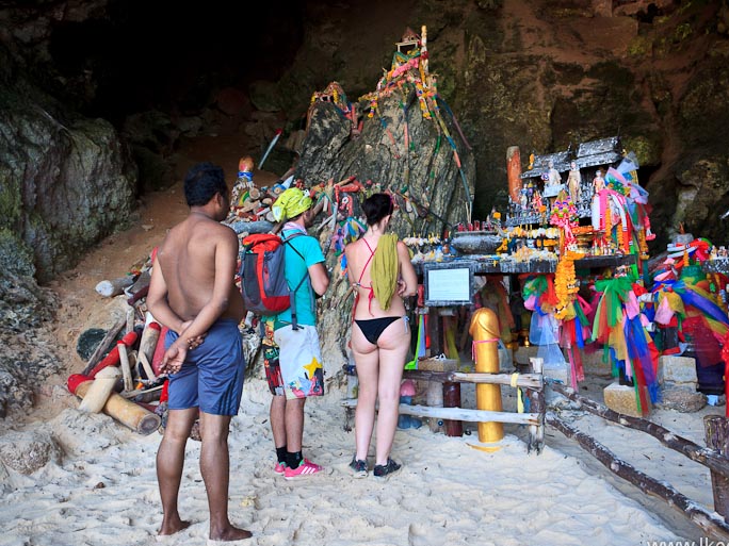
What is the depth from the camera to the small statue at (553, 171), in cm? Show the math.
Opposite edges: (551, 159), (551, 186)
Real size across the line of sight ≈ 39.1 cm
Size in the image = 186 - 159 = 27 px
Focal length ≈ 550 px
Depth = focal length * real size / size in the image = 550 * 39.1 / 27 = 796.5 cm
